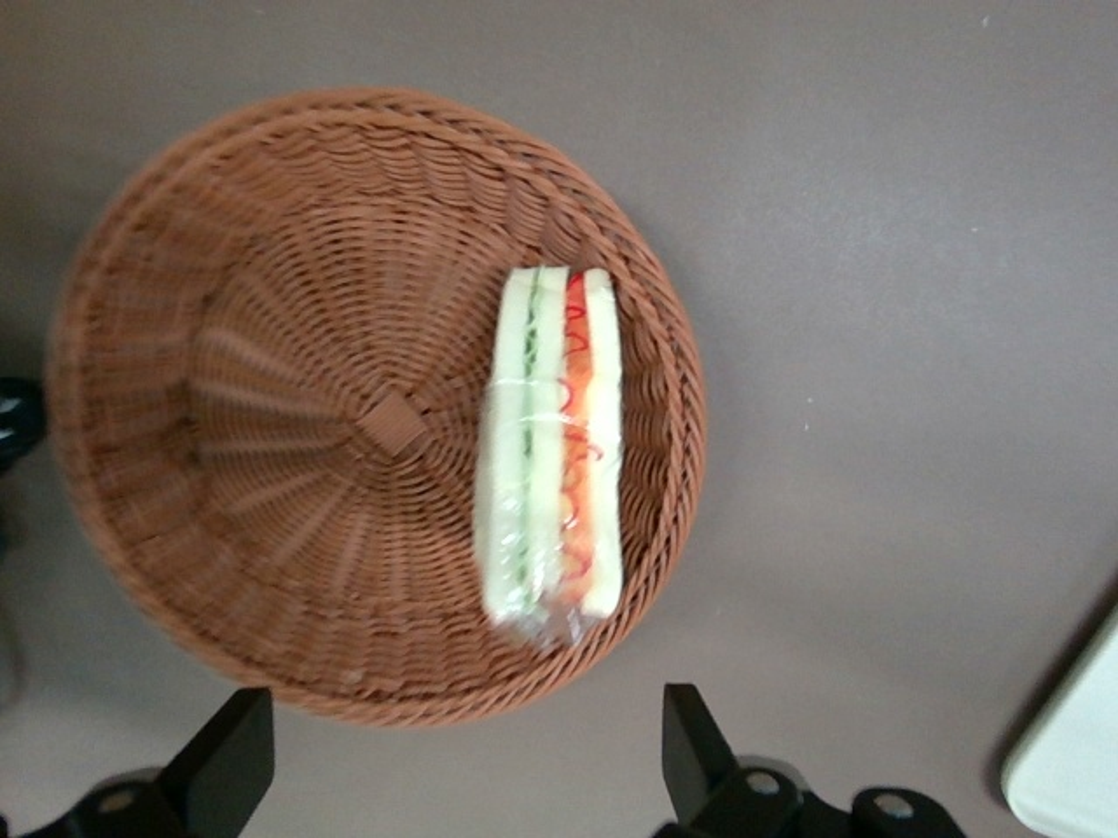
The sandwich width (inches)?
Something like 2.2 inches.

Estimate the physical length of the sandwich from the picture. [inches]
My estimate is 6.0 inches.

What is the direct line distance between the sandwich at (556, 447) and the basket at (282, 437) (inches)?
They're about 6.6 inches apart.

